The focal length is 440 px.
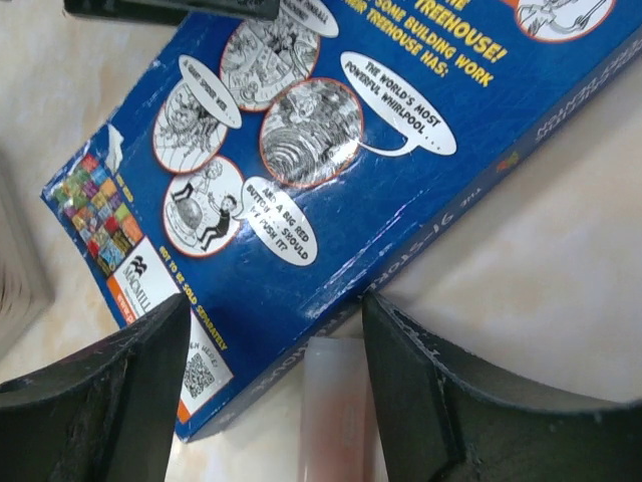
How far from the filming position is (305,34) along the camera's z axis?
149mm

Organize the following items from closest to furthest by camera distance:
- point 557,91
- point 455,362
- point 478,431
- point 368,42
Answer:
point 478,431, point 455,362, point 557,91, point 368,42

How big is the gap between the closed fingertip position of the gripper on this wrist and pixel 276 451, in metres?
0.06

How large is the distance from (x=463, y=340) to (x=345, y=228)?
5.1 cm

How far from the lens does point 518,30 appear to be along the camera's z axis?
0.405 feet

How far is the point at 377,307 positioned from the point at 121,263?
101mm

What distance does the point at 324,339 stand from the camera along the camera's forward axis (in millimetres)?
142

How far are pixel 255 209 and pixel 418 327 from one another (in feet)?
0.22

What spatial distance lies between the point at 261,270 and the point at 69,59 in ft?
0.70

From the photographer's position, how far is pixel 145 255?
0.528 ft

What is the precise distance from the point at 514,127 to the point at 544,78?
1.5 cm

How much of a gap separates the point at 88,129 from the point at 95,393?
0.21 metres

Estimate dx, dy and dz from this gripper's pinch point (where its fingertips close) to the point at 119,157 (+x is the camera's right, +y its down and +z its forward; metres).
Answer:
(-0.068, -0.056, 0.026)

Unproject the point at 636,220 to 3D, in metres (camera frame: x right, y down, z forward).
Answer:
(0.087, -0.006, 0.126)

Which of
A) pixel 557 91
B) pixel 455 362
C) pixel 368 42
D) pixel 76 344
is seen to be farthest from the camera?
pixel 76 344

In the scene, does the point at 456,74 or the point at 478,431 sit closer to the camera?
the point at 478,431

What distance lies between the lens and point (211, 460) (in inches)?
6.61

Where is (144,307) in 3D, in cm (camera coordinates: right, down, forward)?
(-6.6, 2.5, 15.8)

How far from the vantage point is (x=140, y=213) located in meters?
0.17

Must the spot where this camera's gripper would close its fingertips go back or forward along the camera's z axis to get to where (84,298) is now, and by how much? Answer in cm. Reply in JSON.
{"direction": "forward", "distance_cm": 6.6}

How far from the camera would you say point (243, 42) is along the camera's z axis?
159 millimetres

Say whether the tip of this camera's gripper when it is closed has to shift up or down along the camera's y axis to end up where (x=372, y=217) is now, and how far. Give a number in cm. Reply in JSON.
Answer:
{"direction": "up", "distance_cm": 2.9}

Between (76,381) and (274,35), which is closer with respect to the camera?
(76,381)

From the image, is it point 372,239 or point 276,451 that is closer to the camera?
point 372,239

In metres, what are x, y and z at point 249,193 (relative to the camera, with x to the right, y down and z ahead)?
(-0.025, -0.016, 0.148)

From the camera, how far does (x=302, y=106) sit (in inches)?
5.73

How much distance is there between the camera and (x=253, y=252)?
0.14 metres
